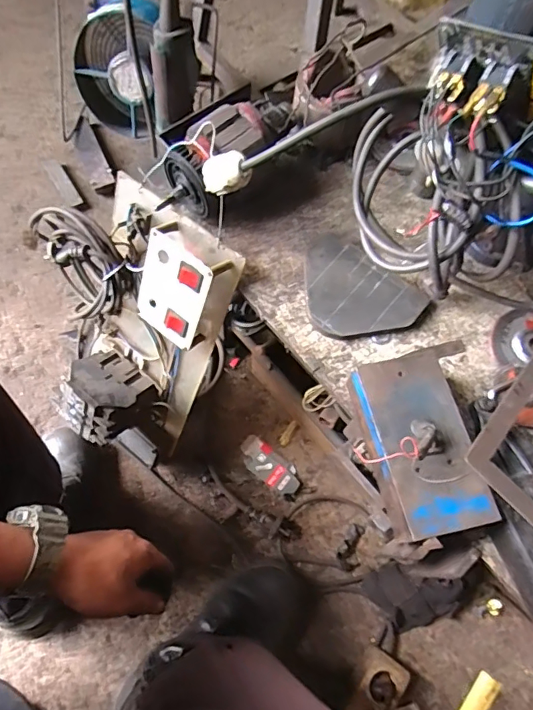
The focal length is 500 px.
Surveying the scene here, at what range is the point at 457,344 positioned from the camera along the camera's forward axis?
1.796 ft

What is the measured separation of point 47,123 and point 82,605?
3.081 ft

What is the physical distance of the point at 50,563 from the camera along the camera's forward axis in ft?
1.29

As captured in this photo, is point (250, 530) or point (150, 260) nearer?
point (150, 260)

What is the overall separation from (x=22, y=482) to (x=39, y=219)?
12.38 inches

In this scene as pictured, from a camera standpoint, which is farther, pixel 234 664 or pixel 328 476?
pixel 328 476

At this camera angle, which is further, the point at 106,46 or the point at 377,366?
the point at 106,46

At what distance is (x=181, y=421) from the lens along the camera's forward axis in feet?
2.37

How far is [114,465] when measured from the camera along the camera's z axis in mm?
766

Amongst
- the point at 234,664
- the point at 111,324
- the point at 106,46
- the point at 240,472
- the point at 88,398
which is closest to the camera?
the point at 234,664

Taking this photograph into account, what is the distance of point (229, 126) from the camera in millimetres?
541

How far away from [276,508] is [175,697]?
12.78 inches

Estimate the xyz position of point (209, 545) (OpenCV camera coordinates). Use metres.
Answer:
(-0.084, 0.283, 0.729)

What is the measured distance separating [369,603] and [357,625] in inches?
1.34

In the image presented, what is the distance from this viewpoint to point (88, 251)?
1.825 ft

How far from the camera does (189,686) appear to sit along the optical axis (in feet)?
1.55

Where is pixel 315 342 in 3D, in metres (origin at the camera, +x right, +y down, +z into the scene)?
(0.052, -0.012, 0.537)

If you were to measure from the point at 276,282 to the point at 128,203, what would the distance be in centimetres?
19.7

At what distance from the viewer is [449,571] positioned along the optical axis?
463 mm

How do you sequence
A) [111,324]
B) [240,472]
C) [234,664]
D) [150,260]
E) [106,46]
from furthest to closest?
[106,46]
[240,472]
[111,324]
[150,260]
[234,664]

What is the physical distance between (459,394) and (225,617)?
40.4cm

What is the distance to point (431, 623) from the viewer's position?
0.71 m

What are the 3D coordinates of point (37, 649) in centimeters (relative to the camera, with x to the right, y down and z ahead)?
(-31.5, 40.5, 66.1)
